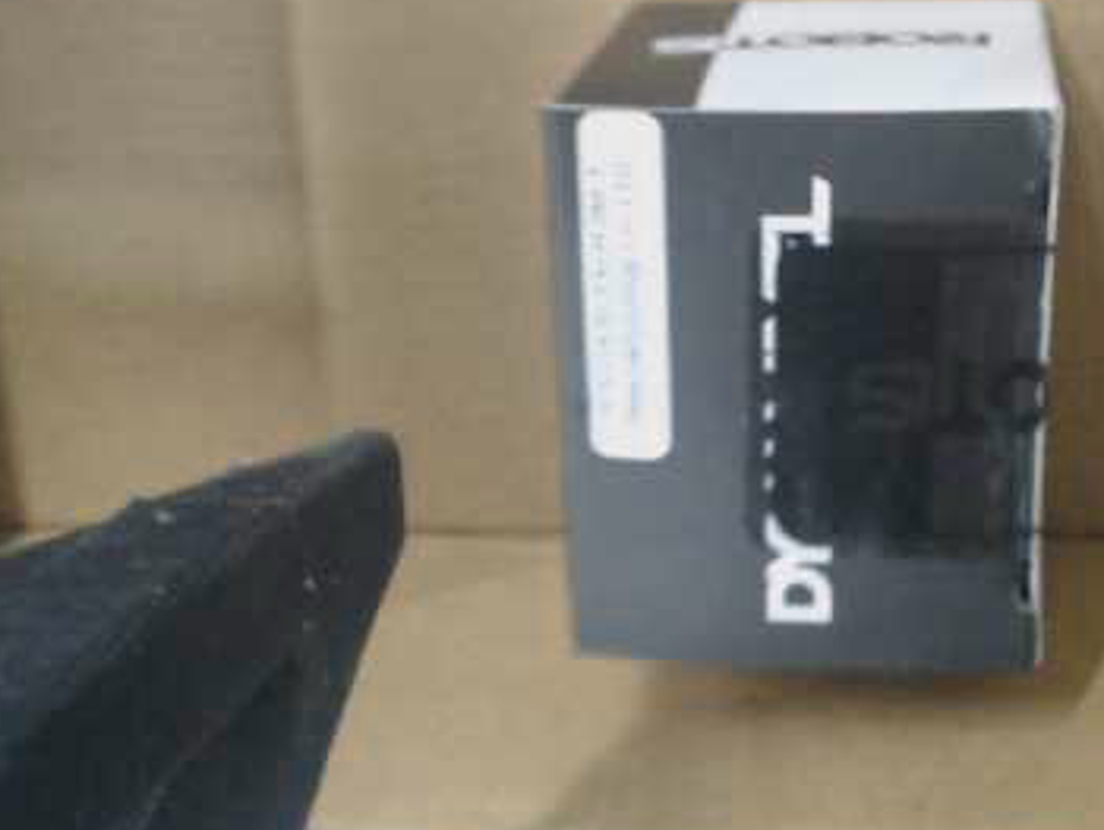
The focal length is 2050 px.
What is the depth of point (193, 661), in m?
0.12
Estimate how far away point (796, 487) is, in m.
0.20
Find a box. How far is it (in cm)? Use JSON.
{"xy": [812, 332], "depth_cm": 19.3}
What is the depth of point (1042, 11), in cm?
22.9
